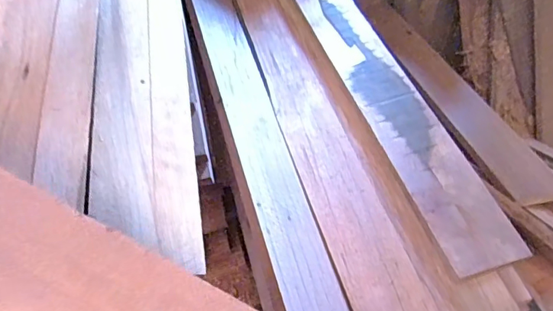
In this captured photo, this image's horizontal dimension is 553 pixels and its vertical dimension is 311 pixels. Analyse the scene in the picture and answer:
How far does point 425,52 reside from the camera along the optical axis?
130.7 centimetres

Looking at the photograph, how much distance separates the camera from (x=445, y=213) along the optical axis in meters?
0.688

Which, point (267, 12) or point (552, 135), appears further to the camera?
point (552, 135)

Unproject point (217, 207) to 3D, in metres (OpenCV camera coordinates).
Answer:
(-0.099, 0.090, 0.832)

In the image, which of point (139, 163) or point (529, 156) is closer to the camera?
point (139, 163)

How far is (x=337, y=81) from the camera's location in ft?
3.039

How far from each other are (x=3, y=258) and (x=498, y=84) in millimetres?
1345

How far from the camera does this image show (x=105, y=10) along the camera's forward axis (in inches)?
26.22

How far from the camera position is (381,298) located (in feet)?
2.087

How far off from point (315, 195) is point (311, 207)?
22 mm

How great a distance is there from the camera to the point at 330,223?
2.365 feet

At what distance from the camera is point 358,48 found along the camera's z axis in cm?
95.7

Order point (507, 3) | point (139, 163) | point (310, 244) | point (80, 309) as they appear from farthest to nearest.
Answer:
point (507, 3) > point (310, 244) > point (139, 163) > point (80, 309)

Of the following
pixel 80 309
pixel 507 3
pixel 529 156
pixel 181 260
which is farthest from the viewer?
pixel 507 3

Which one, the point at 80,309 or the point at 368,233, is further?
the point at 368,233

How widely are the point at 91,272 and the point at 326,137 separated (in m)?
0.538

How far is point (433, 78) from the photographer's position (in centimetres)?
119.1

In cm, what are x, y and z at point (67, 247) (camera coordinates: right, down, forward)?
(-15.2, 6.8, 36.7)

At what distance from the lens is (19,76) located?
548 millimetres

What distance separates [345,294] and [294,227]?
0.116 metres

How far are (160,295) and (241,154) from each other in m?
0.379

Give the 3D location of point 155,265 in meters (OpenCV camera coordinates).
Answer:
(-0.092, 0.085, 0.379)

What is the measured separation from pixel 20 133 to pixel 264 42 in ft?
2.007
